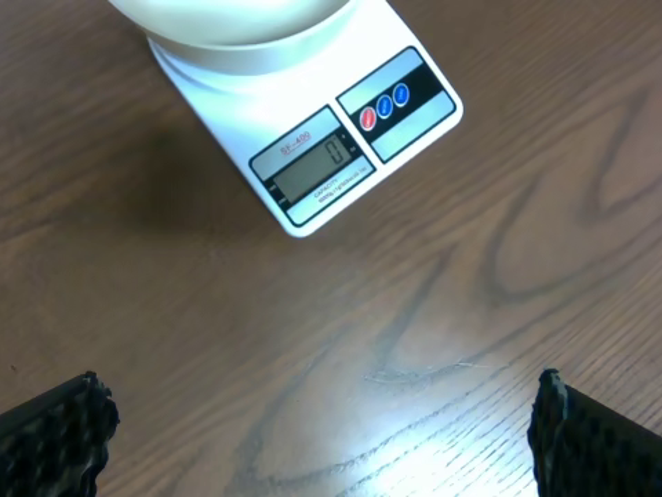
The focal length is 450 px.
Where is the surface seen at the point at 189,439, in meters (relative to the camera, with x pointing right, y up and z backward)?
(-0.092, -0.124, -0.289)

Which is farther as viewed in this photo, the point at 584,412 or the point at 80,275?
the point at 80,275

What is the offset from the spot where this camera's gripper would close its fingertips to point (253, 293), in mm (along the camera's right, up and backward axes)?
(-51, 4, -207)

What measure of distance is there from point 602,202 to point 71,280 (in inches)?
14.73

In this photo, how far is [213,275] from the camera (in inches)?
11.91

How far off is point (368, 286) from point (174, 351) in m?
0.137

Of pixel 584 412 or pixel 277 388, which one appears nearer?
pixel 584 412

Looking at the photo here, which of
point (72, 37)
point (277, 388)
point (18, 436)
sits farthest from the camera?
point (72, 37)

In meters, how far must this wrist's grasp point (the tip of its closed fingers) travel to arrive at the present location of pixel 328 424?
0.215

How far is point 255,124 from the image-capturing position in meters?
0.295

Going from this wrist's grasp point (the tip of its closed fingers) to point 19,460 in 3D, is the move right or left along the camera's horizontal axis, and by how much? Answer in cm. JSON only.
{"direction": "left", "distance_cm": 4.8}

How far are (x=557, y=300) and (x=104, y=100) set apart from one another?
34.8cm

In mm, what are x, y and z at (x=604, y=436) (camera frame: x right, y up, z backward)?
(47, -32, -76)

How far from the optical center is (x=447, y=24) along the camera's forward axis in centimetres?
33.3

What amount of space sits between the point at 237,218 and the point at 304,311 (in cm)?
7.8

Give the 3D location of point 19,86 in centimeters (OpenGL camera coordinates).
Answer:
(-22.0, 11.5, -31.2)

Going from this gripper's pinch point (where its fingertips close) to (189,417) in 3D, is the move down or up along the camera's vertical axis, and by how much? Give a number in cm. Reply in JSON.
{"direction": "down", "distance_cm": 7.6}

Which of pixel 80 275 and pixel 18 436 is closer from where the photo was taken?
pixel 18 436

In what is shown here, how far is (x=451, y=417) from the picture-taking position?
29.8 centimetres

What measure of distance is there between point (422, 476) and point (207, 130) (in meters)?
0.276

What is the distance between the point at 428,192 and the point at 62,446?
0.274 meters

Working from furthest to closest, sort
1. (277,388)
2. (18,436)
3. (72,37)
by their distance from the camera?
1. (72,37)
2. (277,388)
3. (18,436)

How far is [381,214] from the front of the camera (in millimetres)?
313

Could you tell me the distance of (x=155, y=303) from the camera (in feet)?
0.979

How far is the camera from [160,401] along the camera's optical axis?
29.1 centimetres

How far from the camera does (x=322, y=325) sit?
30.2 cm

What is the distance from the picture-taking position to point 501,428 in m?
0.299
